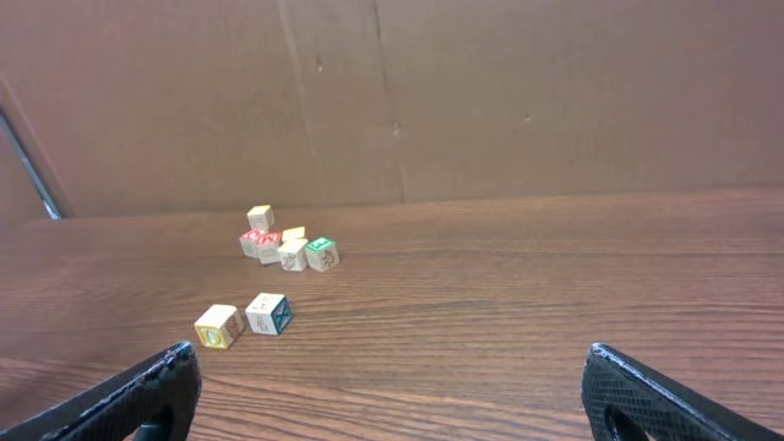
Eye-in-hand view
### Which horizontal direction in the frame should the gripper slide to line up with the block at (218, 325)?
Left

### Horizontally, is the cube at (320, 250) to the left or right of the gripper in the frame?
Left

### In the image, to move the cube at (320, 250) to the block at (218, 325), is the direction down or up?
Down

